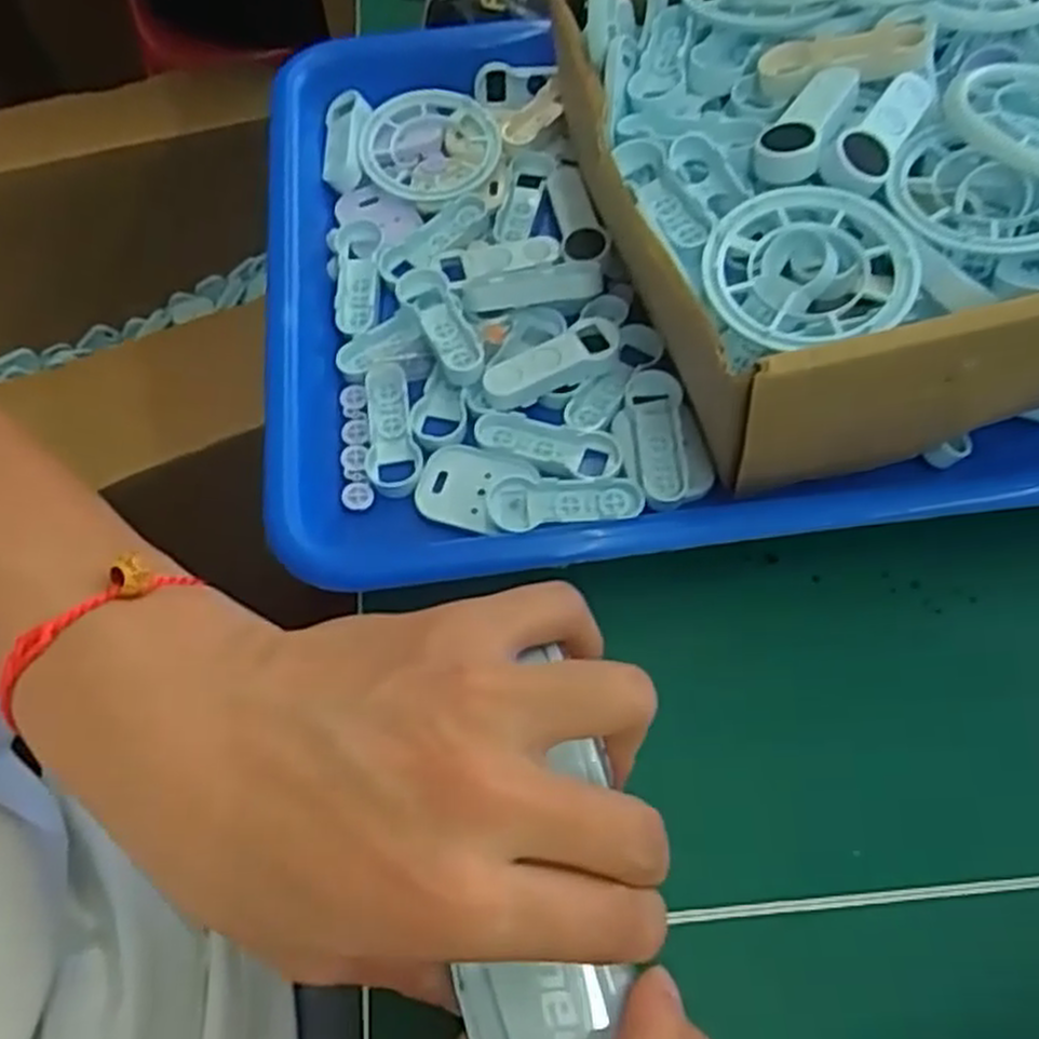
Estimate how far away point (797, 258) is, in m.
0.231
